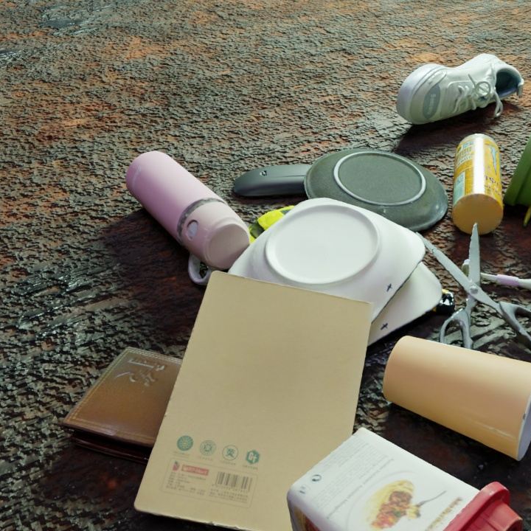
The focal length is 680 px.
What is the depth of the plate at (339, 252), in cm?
65.7
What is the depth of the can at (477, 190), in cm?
82.0
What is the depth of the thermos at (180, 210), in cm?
74.5
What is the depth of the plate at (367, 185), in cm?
82.5
